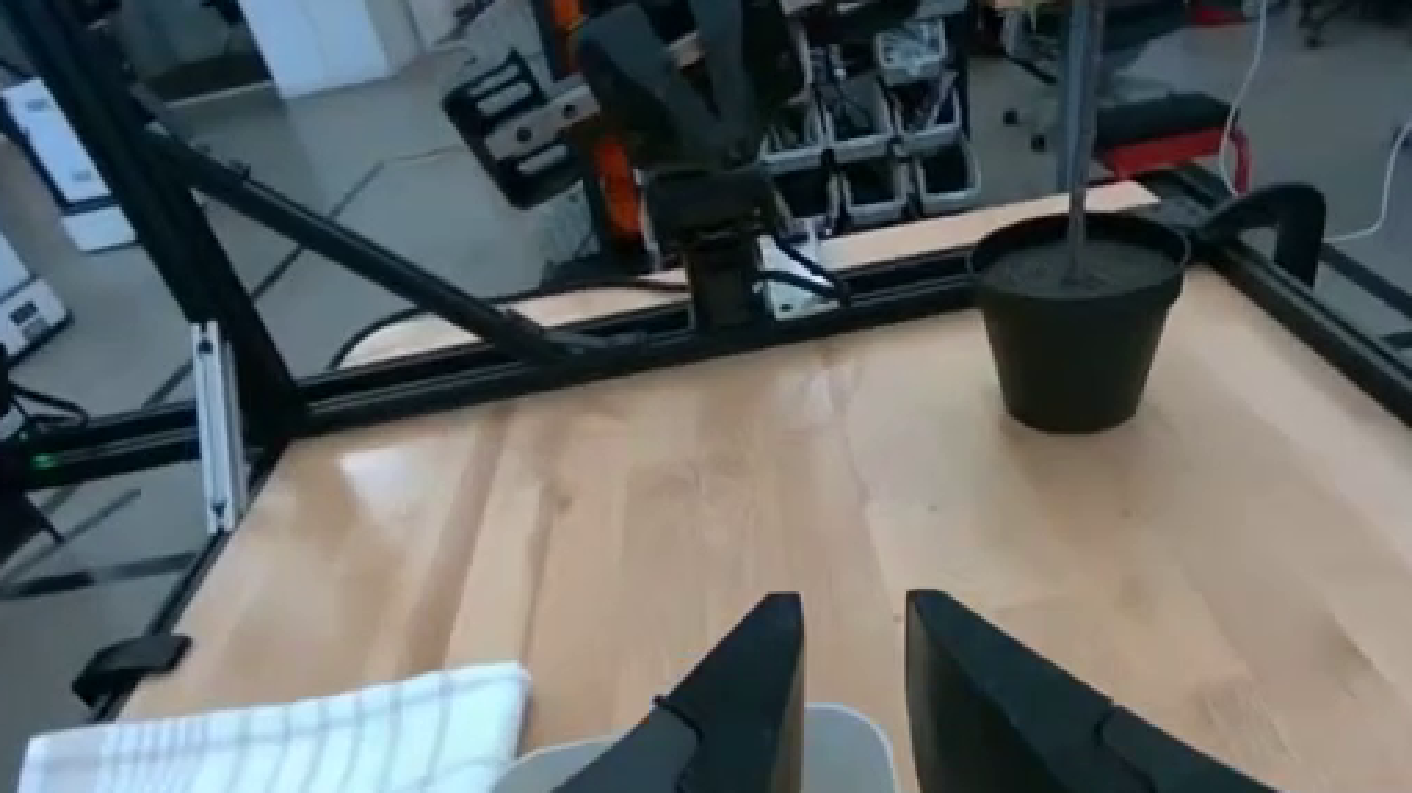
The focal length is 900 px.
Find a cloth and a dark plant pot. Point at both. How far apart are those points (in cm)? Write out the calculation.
Cloth: at (393, 747), depth: about 41.0 cm
Dark plant pot: at (1070, 330), depth: about 48.2 cm
Gap across the image: about 39.4 cm
Depth gap = 48.2 - 41.0 = 7.2 cm
Total distance = sqrt(gap across the image^2 + depth gap^2) = sqrt(39.4^2 + 7.2^2) = 40.1 cm
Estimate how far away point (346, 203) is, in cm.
436.6
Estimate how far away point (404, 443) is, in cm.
67.0
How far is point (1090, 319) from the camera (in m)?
0.476
